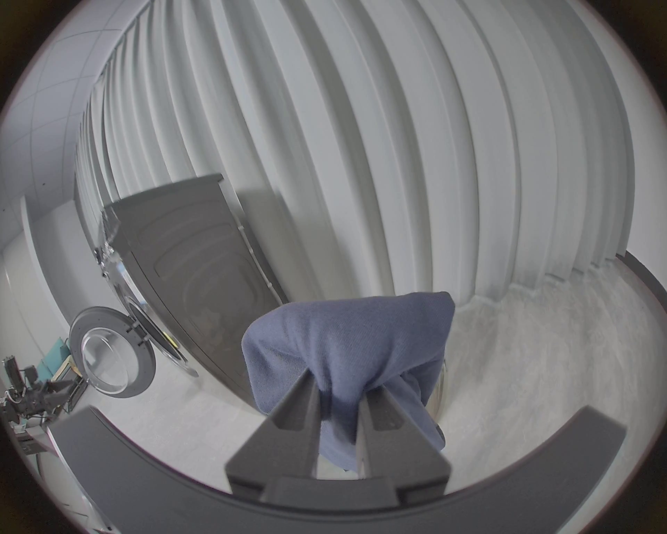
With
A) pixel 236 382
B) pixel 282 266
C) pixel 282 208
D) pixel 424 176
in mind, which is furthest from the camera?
pixel 282 266

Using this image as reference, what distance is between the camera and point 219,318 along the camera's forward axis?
0.470m

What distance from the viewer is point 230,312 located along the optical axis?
1.677 feet

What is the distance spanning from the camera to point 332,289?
84.2cm

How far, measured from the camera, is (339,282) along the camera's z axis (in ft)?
2.786

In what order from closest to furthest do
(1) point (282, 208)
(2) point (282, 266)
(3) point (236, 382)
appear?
(3) point (236, 382) → (1) point (282, 208) → (2) point (282, 266)

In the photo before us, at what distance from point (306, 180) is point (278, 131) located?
21.4 centimetres

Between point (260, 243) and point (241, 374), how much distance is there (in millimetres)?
534

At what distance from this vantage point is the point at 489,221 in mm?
563

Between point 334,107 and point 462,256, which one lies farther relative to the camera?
point 462,256

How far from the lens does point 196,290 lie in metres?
0.418

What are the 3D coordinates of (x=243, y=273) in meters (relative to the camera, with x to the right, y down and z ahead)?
(-0.314, 0.024, 0.593)

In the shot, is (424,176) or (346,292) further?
(346,292)

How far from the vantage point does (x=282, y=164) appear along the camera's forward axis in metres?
0.594

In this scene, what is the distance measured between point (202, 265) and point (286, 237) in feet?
1.372

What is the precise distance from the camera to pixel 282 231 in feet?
2.622

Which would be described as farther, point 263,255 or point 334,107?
point 263,255

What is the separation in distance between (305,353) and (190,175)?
1120 millimetres

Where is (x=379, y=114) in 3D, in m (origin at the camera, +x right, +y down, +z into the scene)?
(0.143, -0.471, 0.447)

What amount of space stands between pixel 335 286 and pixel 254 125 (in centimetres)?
76.9

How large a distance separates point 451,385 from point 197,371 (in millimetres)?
835

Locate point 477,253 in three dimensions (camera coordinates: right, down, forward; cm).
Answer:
(60.4, -5.5, 63.8)

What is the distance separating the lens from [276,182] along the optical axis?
2.202 ft
